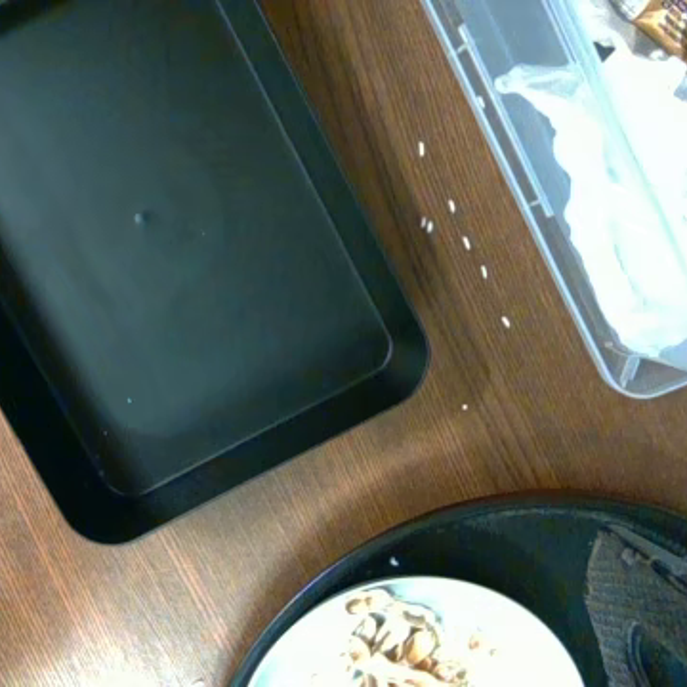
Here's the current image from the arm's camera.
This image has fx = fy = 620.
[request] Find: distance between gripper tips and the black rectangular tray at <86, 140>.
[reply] 27.3cm
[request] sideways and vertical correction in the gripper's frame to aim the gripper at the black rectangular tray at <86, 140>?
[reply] left: 10.3cm, then up: 2.9cm
